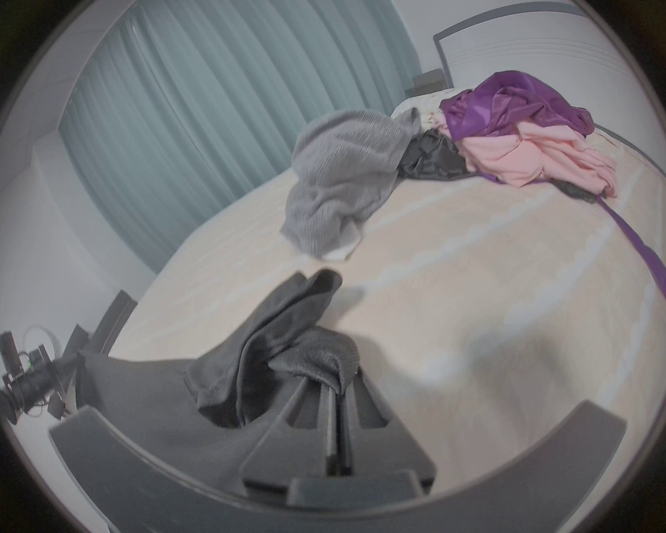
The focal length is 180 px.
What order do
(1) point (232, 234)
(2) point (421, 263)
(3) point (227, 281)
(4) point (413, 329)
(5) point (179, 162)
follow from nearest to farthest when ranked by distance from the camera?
1. (4) point (413, 329)
2. (2) point (421, 263)
3. (3) point (227, 281)
4. (1) point (232, 234)
5. (5) point (179, 162)

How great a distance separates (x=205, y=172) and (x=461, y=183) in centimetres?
162.8

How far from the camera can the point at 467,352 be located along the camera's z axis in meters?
0.08

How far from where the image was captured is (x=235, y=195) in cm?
128.8

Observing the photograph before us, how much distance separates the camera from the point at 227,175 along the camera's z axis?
1177 millimetres

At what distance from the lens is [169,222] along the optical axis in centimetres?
134.8

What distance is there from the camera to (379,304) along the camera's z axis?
0.13m

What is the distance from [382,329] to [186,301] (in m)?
0.36

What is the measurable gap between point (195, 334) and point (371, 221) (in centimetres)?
27.3

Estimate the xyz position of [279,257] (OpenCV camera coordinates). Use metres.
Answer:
(-0.072, -0.012, 0.237)

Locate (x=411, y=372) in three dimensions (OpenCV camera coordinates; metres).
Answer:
(0.044, 0.058, 0.086)

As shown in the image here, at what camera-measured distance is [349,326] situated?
0.12 m

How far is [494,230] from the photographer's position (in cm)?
12.0

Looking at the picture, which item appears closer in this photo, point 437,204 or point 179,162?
point 437,204

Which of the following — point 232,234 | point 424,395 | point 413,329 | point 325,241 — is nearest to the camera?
point 424,395

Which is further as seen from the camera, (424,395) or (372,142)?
(372,142)

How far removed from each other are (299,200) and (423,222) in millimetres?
126

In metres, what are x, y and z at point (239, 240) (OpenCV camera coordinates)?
(-0.210, -0.059, 0.376)

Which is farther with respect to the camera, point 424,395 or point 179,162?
point 179,162

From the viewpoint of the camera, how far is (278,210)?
1.302 ft

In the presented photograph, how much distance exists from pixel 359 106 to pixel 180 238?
1.96m

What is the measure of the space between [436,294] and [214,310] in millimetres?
259

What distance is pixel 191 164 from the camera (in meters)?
1.07
